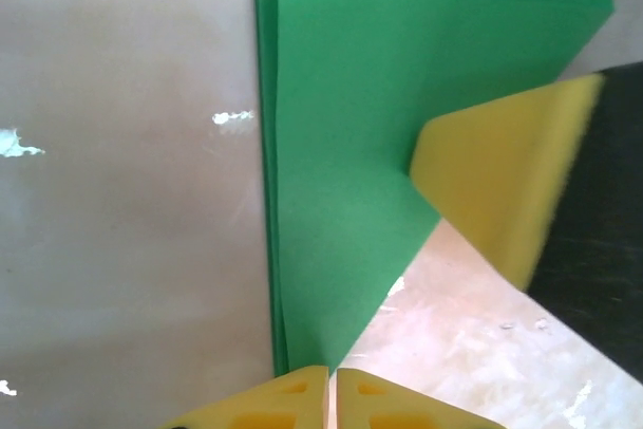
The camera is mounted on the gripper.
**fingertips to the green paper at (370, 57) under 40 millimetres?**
No

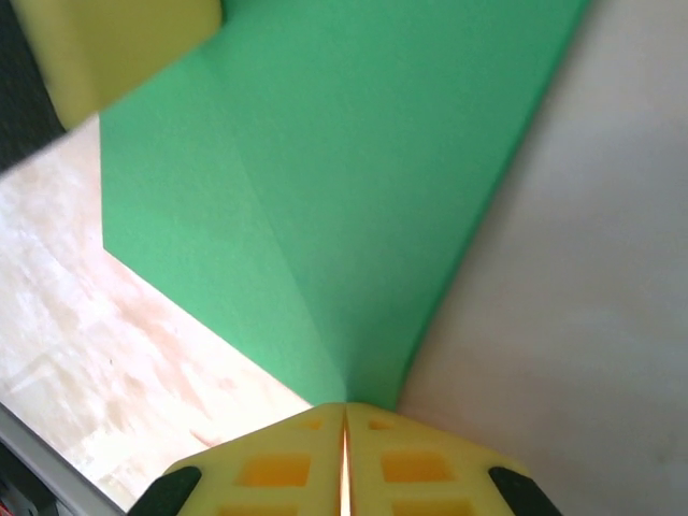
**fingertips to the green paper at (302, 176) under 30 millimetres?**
No

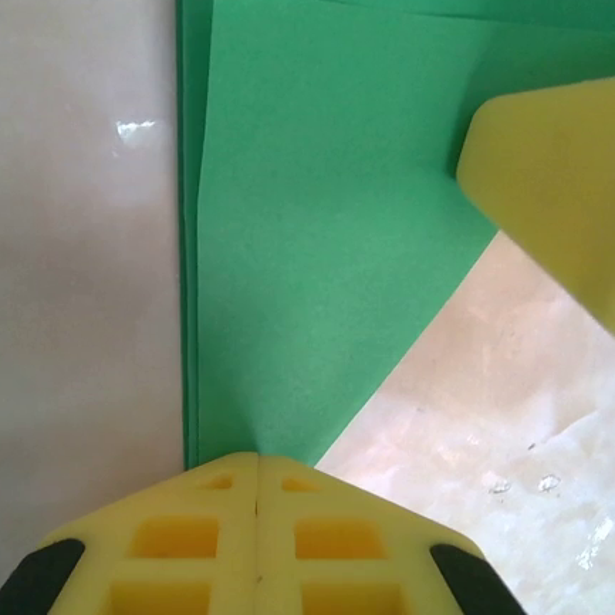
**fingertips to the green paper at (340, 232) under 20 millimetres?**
No

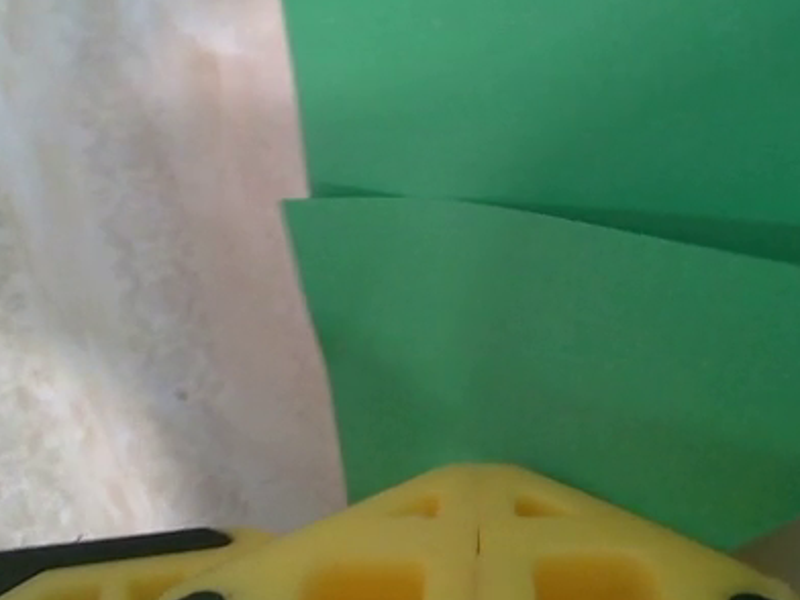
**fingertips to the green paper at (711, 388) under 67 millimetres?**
Yes

